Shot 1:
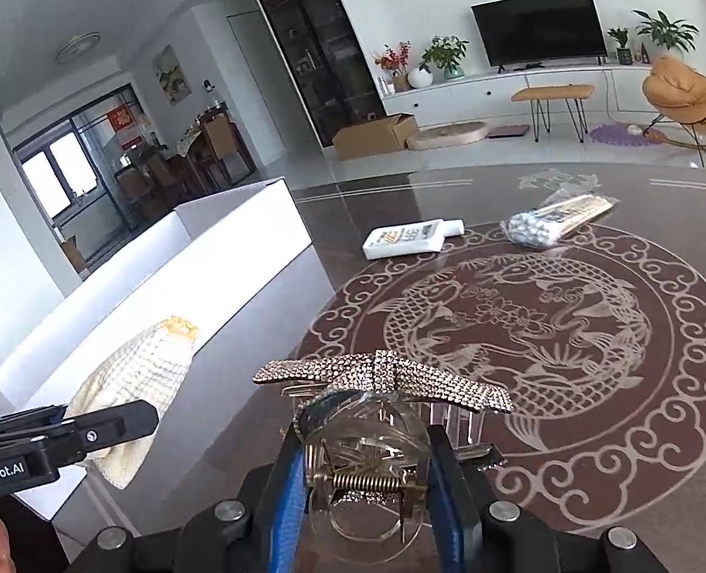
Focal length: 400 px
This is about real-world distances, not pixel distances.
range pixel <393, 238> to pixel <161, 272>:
25.2 centimetres
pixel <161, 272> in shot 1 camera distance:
38.3 centimetres
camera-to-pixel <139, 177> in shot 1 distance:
482.1 centimetres
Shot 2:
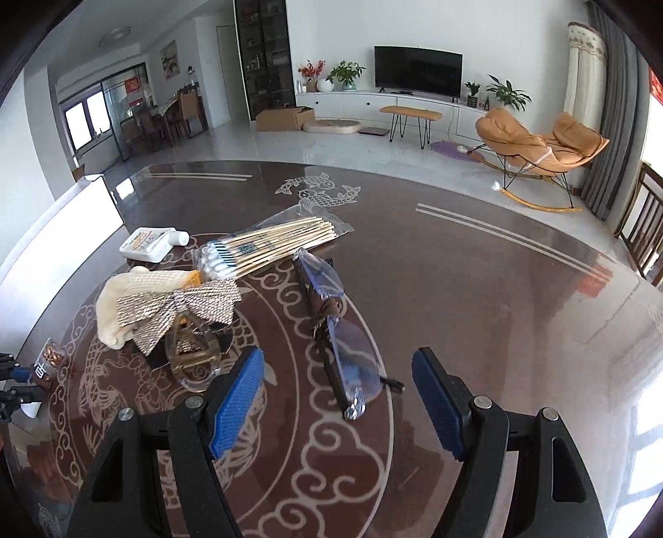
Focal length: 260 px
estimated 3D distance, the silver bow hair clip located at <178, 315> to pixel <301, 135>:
263.7 centimetres
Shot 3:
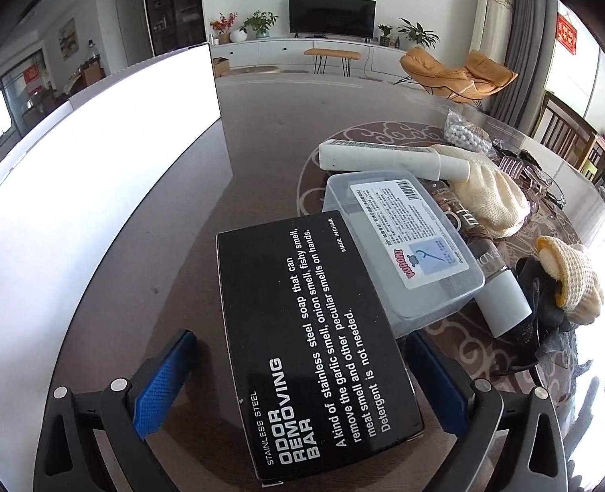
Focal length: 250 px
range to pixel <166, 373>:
7.3 centimetres
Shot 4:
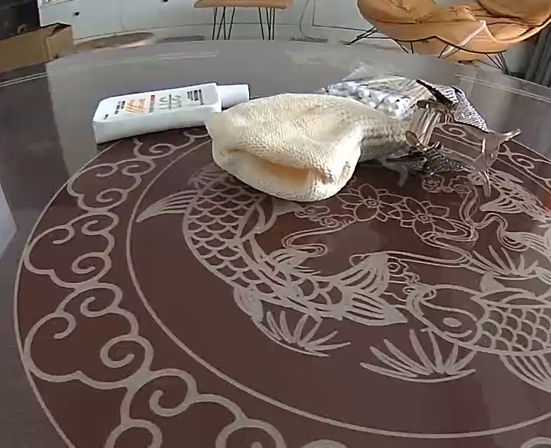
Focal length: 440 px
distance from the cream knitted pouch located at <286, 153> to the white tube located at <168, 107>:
12.4 centimetres
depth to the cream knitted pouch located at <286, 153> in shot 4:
19.3 centimetres
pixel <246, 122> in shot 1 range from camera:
441.7 centimetres
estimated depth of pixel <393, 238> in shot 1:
44.1 centimetres
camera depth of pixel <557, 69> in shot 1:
211.1 centimetres
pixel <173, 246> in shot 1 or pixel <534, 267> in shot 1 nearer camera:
Pixel <534, 267> in shot 1
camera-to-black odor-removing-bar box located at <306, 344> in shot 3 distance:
7.7 centimetres
